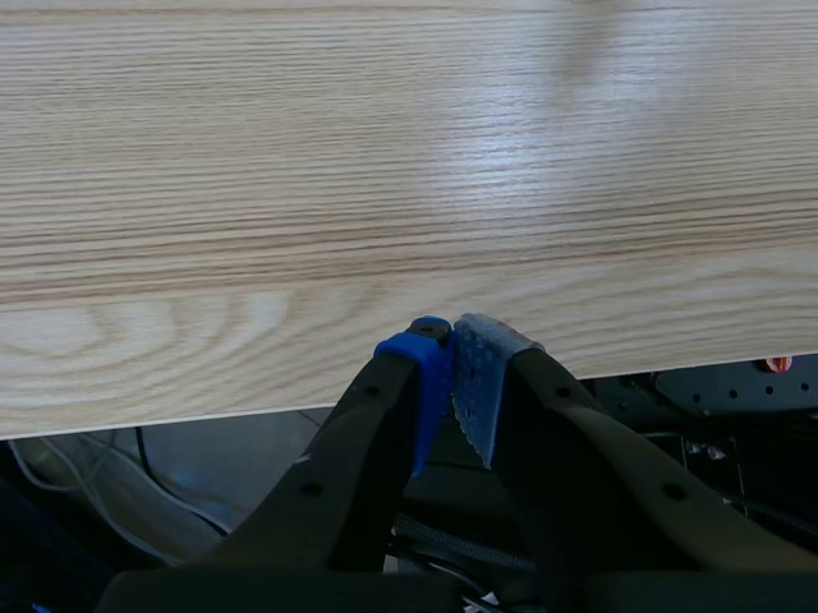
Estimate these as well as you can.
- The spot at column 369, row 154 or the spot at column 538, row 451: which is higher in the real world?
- the spot at column 538, row 451
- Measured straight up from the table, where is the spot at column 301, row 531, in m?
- 0.084 m
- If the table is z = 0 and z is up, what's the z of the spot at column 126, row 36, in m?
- 0.000 m
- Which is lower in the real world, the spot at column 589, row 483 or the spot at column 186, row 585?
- the spot at column 589, row 483
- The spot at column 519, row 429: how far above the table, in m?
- 0.050 m
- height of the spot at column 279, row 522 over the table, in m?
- 0.083 m
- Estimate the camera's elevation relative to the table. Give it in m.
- 0.148 m
